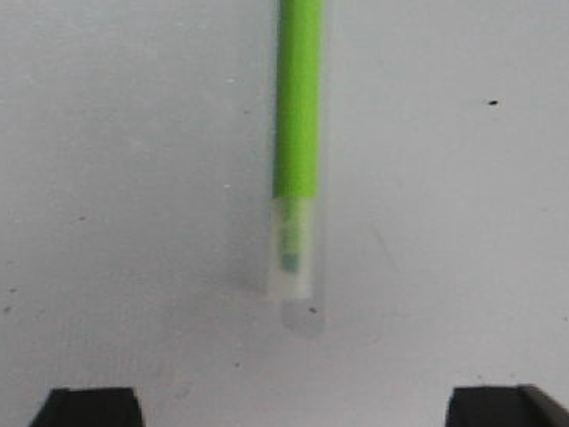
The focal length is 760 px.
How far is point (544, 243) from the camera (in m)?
0.28
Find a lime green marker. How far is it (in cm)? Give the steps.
Pixel: (300, 30)
Endpoints: (277, 117), (317, 118)
Size in pixels = √((317 − 277)² + (118 − 117)²) = 40 px
Physical size ≈ 1.5 cm
Distance from the camera = focal length × physical size / size in pixels = 760 × 1.5 / 40 = 28.5 cm
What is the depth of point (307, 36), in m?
0.28
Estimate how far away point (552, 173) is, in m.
0.28
